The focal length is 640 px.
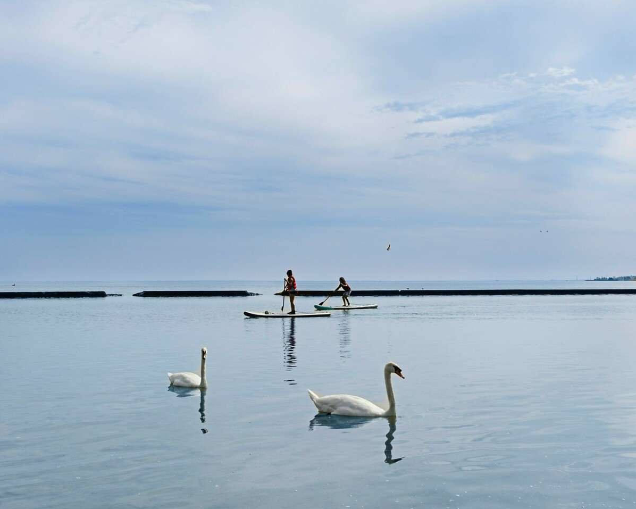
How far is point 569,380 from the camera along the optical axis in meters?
19.2

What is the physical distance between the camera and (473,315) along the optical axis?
54.1m

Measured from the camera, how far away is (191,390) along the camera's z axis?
1772 centimetres

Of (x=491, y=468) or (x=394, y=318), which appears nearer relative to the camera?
(x=491, y=468)

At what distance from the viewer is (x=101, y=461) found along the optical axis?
10.7 metres

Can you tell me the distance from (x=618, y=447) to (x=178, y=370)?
1468 cm

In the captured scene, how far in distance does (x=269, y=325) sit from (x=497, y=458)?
3222cm

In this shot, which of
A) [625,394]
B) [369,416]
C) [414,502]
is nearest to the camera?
[414,502]

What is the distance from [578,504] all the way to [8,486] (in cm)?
811

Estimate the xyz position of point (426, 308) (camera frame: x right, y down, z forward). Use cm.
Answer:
(1114, 558, 6592)

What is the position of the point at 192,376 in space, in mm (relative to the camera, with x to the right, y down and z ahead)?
(-3511, 3420, 17953)

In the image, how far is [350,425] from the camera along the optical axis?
1341 cm

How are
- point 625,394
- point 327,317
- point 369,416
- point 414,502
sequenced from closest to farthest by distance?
1. point 414,502
2. point 369,416
3. point 625,394
4. point 327,317

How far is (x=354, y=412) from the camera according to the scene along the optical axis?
46.2 feet

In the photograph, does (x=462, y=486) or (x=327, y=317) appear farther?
(x=327, y=317)

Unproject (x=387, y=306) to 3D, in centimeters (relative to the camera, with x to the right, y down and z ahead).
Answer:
(764, 570, 7080)

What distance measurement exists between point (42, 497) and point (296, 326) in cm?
3177

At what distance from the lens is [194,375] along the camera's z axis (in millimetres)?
18094

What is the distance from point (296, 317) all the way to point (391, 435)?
3378cm

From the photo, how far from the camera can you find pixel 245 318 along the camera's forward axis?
49813 millimetres

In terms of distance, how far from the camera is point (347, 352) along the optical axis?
2628 cm

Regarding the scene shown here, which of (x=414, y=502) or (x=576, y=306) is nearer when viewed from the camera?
(x=414, y=502)

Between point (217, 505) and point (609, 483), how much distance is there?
5.79 metres
